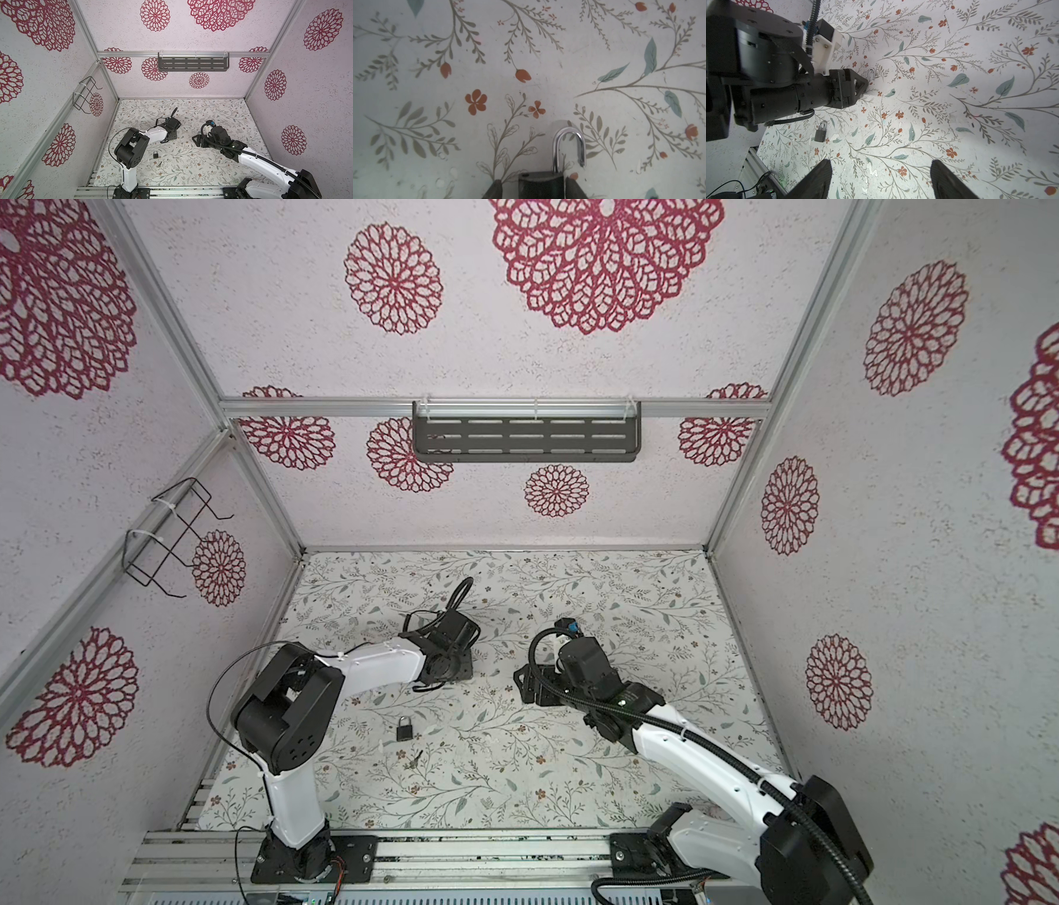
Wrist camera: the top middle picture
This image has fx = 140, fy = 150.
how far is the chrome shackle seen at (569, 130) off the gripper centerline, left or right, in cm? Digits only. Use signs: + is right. 3
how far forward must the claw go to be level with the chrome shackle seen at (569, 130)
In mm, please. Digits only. 25
